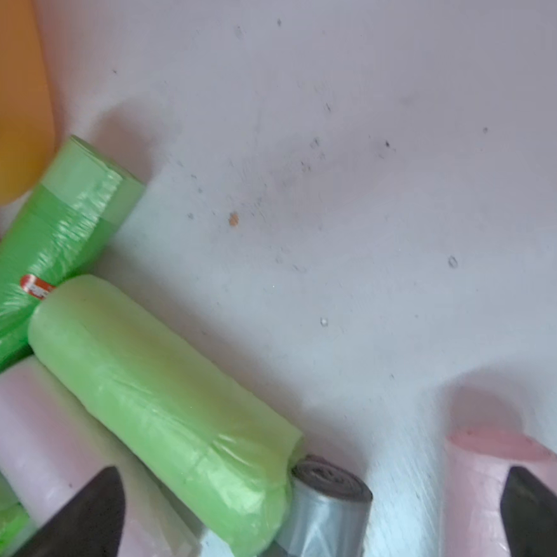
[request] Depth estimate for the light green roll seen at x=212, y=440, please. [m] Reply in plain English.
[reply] Roughly 0.199 m.
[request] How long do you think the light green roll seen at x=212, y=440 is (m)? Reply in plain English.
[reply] About 0.152 m.
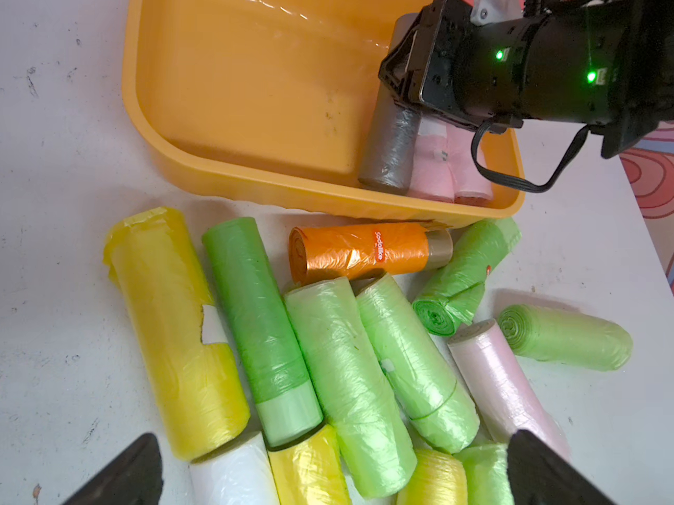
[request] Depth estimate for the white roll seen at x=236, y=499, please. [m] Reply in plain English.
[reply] Roughly 0.203 m.
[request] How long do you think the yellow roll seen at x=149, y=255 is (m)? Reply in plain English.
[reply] About 0.140 m.
